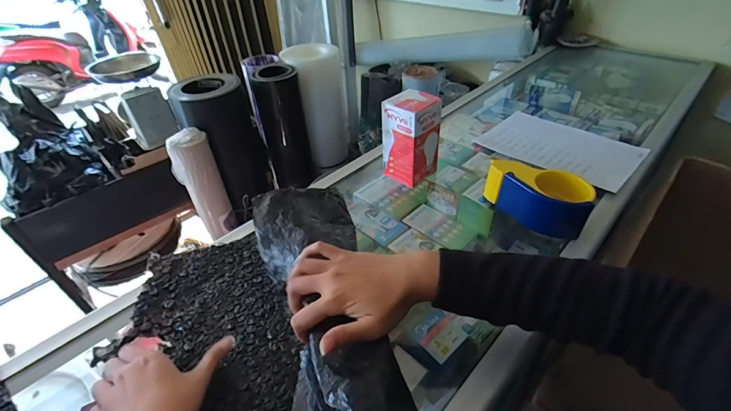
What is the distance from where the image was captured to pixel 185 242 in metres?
1.981

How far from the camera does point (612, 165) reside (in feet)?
2.027

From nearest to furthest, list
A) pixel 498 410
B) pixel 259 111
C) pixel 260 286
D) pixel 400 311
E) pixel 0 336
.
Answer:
pixel 400 311 < pixel 260 286 < pixel 498 410 < pixel 259 111 < pixel 0 336

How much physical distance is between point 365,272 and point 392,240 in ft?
0.881

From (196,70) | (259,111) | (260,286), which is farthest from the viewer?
(196,70)

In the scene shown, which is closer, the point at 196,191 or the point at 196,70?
the point at 196,191

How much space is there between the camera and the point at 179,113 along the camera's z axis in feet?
3.852

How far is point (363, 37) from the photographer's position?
179.2 cm

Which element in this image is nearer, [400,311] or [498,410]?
[400,311]

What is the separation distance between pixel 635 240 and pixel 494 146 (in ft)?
0.887

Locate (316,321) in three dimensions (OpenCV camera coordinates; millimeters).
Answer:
(-43, 101, 308)

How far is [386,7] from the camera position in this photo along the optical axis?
168.5cm

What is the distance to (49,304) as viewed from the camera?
6.029 feet

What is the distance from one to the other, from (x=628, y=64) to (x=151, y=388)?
1.476 m

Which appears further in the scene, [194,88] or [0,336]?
[0,336]

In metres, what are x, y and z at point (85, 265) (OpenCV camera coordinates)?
(-1.223, 0.263, 1.550)

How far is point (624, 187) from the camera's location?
0.570 meters

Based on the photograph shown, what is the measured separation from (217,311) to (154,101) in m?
1.331

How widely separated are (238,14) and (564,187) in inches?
92.14

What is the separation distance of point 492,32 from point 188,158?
1.139m

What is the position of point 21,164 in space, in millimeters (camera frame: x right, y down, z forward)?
(-1212, -145, 1249)

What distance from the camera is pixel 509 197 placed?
0.498 metres

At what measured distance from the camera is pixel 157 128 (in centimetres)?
146.8
